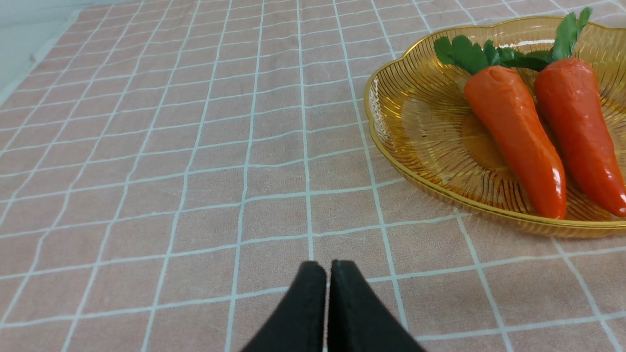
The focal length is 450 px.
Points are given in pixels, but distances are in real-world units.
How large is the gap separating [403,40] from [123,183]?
315mm

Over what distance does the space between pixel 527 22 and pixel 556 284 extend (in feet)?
0.811

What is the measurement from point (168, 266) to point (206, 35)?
0.370 metres

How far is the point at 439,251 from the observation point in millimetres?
266

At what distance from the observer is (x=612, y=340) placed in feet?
0.694

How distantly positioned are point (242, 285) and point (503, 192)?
0.178 m

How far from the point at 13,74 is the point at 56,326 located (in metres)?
0.427

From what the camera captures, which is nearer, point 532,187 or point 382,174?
point 532,187

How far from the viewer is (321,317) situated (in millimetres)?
88

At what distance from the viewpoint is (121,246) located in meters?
0.309

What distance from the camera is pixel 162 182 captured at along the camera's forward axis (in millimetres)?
356

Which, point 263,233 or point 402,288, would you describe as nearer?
point 402,288

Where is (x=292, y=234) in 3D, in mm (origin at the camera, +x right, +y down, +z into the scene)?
(-14, 38, 293)

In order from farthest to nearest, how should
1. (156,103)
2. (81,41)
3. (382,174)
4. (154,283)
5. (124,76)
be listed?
(81,41) > (124,76) > (156,103) > (382,174) > (154,283)

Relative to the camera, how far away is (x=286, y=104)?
418mm

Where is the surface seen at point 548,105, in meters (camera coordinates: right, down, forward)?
(0.168, -0.051, 0.321)

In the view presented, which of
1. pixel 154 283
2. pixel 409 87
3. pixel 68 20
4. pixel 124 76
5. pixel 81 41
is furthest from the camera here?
pixel 68 20

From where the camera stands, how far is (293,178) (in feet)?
1.101

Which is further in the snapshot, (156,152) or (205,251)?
(156,152)

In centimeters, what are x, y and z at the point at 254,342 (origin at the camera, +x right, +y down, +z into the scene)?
(-1.0, 2.9, 7.7)

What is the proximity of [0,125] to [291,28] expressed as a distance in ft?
1.096

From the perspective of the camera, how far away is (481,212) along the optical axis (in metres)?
0.281

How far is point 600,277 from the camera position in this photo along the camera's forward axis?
0.237m
